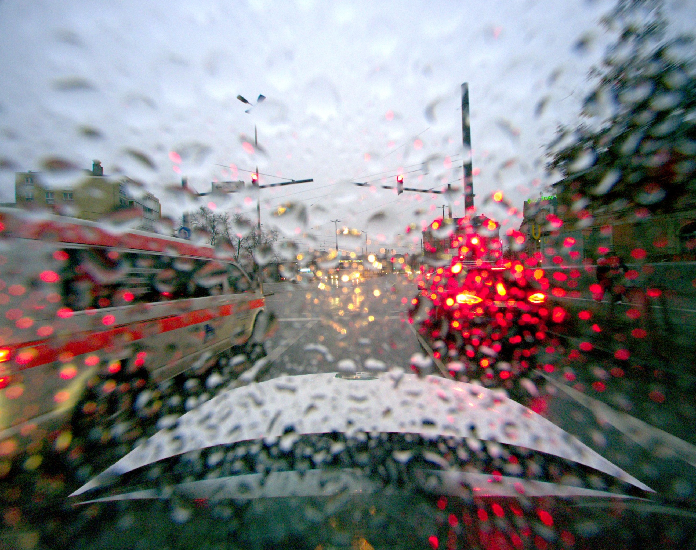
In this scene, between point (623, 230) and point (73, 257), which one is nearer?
point (73, 257)

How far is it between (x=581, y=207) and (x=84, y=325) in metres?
7.78

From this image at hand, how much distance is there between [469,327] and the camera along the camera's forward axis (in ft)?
16.5

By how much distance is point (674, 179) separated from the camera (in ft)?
14.7

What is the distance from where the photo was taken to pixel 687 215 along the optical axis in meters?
21.6

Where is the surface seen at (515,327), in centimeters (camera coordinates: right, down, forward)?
(302, 99, 485)

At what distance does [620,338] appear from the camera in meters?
5.24

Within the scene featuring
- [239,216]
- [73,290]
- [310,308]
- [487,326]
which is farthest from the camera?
[239,216]

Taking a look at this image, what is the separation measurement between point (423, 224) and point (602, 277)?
7.34 meters

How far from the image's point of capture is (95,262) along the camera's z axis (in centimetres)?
245

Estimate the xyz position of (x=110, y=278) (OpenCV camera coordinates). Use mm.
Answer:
(-2419, 52, 2600)

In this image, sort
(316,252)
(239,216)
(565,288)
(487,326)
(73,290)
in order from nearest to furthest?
1. (73,290)
2. (487,326)
3. (239,216)
4. (565,288)
5. (316,252)

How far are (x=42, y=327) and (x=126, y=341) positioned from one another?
64 cm

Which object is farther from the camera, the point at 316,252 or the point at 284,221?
the point at 316,252

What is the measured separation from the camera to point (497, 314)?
4949mm

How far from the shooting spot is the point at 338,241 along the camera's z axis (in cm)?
6056

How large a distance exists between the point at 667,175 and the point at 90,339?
772cm

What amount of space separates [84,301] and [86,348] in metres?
0.40

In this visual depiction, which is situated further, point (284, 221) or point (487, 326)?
point (284, 221)

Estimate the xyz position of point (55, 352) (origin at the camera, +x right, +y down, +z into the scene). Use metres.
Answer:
(-2.36, 0.62, 2.06)

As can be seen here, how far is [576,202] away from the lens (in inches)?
203

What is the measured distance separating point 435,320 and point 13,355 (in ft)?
17.2

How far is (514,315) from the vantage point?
16.0 feet
